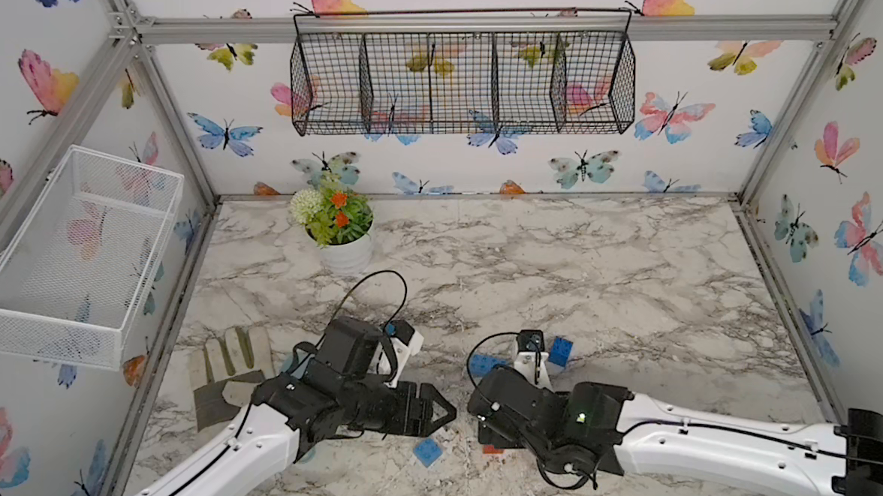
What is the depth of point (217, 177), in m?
1.23
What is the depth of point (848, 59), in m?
0.96
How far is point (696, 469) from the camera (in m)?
0.50
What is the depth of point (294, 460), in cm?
57.5
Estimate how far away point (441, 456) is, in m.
0.88
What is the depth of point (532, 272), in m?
1.11
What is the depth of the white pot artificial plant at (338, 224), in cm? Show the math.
Actual size ≈ 11.5 cm
Edges: (310, 242), (366, 205)
Size in the image = √((366 − 310)² + (242 − 205)²) = 67 px
Focal length ≈ 570 px
Distance = focal length × actual size / size in the image = 570 × 11.5 / 67 = 97.8 cm
